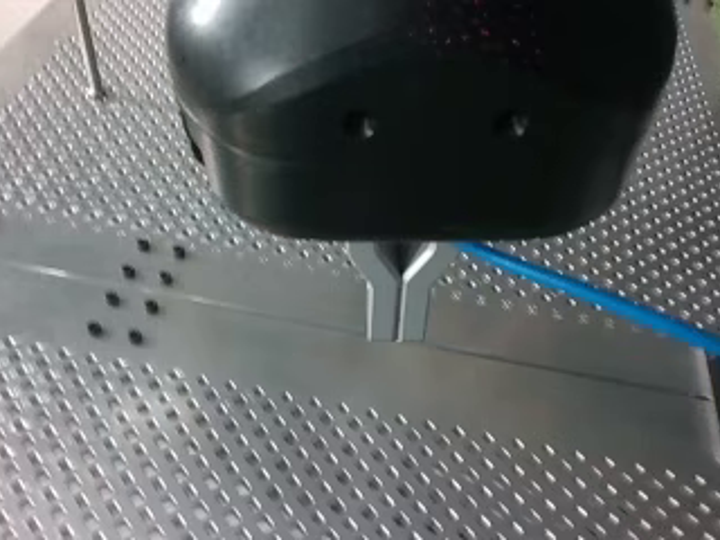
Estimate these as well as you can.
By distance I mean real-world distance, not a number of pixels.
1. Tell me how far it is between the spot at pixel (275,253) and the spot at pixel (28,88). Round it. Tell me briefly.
About 34 cm, straight-line.
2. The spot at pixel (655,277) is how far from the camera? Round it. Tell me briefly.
Somewhere near 58 cm.
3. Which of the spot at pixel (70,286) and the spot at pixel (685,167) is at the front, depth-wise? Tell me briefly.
The spot at pixel (70,286).
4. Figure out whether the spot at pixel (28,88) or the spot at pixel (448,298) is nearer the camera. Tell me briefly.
The spot at pixel (448,298), by the look of it.
